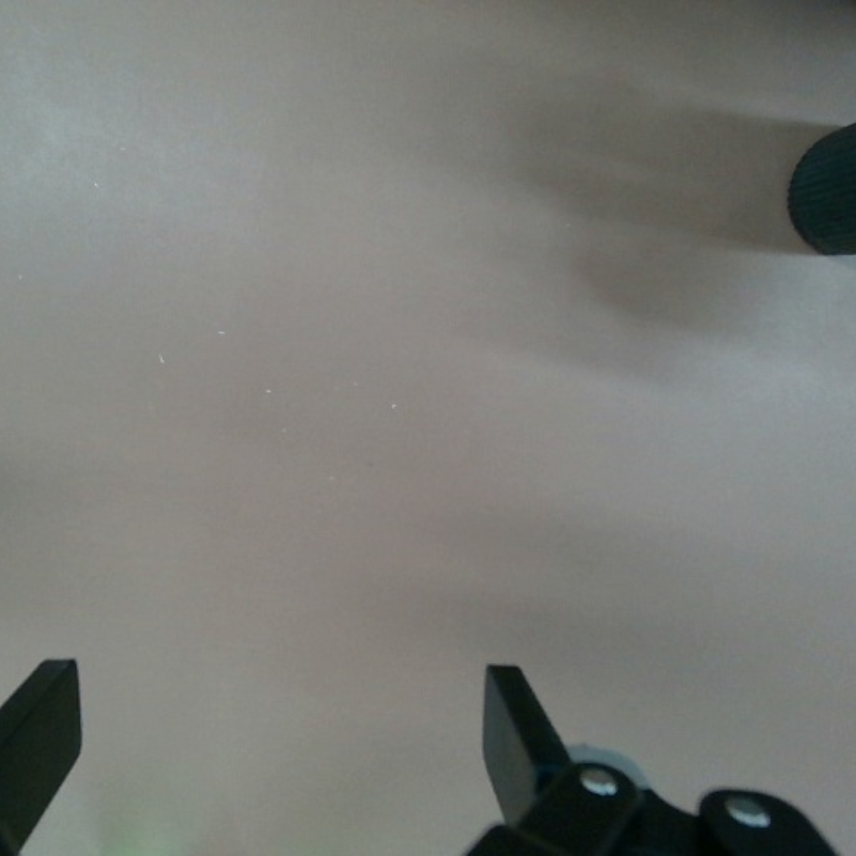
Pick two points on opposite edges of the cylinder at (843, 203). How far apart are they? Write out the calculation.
True span ≈ 8.8 cm
Edges: (843, 127), (843, 254)
Apparent span = 254 - 127 = 127 px
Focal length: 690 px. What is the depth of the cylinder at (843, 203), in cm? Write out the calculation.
Distance = focal length × true span / apparent span = 690 × 8.8 / 127 = 47.8 cm
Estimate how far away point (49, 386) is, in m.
0.563
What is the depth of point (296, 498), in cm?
57.9
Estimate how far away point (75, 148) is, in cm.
52.9
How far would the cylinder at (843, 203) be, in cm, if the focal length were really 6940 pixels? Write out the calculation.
Distance = focal length × true span / apparent span = 6940 × 8.8 / 127 = 480.9 cm
